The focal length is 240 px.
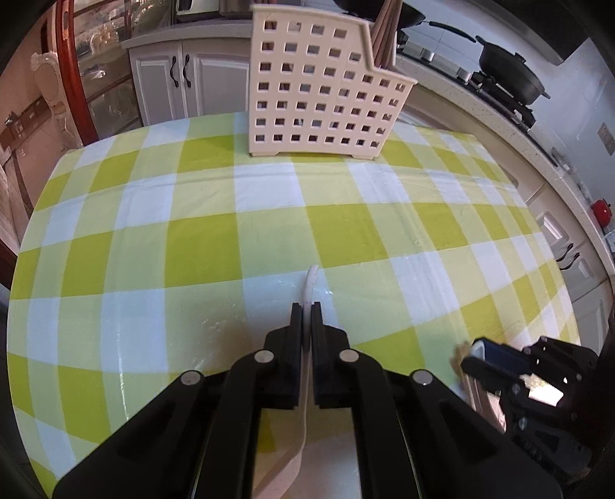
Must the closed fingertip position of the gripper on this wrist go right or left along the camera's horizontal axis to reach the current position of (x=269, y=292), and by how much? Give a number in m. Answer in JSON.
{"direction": "left", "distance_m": 0.024}

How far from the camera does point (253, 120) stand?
17.9cm

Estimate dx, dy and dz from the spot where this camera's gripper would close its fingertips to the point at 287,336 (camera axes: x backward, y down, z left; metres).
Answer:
(0.037, 0.000, 0.008)

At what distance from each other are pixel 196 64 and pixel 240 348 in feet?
2.70

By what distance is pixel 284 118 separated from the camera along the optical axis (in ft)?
0.60

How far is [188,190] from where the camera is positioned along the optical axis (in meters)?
0.18

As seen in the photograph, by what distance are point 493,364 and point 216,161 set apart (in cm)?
29.9

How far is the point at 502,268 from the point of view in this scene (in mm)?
208

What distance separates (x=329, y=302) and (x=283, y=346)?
2.86 inches

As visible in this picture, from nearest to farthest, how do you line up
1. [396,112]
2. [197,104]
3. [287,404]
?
1. [287,404]
2. [396,112]
3. [197,104]

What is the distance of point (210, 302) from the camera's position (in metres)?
0.14

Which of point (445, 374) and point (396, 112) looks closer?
point (445, 374)

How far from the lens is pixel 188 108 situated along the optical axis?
680 millimetres

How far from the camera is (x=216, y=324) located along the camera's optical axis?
0.448 ft

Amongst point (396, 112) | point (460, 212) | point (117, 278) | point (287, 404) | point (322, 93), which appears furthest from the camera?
point (460, 212)

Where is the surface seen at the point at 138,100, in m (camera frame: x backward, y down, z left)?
(-0.714, -0.708, 0.779)

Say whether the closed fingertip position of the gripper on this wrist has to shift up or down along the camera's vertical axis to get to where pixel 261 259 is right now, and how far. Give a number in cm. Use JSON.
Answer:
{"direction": "up", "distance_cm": 3.0}

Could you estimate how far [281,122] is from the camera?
0.621 ft

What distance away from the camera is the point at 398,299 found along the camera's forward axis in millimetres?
167

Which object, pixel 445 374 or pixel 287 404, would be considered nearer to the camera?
pixel 287 404

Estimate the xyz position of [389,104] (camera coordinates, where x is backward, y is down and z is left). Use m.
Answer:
(-0.182, -0.140, -0.079)

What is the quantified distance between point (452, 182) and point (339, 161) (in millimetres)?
165

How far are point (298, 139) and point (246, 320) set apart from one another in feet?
0.56

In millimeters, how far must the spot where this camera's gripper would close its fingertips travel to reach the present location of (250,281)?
47

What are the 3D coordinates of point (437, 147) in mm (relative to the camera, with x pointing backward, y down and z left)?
(-310, -170, -211)

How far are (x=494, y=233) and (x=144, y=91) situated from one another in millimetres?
1237

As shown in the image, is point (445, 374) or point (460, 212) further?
point (460, 212)
